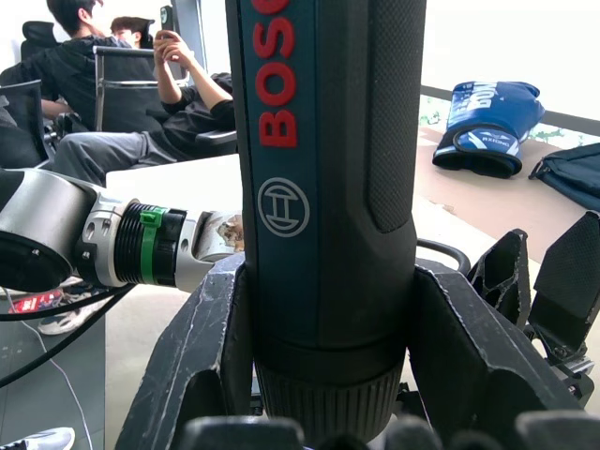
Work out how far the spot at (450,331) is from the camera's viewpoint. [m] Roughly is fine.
In camera coordinates, the spot at (450,331) has a depth of 0.07 meters.

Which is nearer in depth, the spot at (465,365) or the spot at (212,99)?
Of the spot at (465,365) and the spot at (212,99), the camera is closer to the spot at (465,365).

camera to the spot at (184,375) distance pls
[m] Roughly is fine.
The distance from the camera to the spot at (184,375) comes out to 0.06 meters.

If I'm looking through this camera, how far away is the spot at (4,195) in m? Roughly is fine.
In this image, the depth of the spot at (4,195) is roughly 0.22 meters.

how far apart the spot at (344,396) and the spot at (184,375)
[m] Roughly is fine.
The spot at (184,375) lies at a distance from the spot at (344,396) of about 0.04 meters.

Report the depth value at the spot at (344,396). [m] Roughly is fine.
Looking through the camera, the spot at (344,396) is about 0.08 meters away.

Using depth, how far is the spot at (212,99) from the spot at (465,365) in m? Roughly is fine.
Between the spot at (212,99) and the spot at (465,365), the distance is 1.36 meters.

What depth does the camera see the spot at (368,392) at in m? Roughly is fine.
Along the camera's viewing axis, the spot at (368,392) is 0.08 meters out.

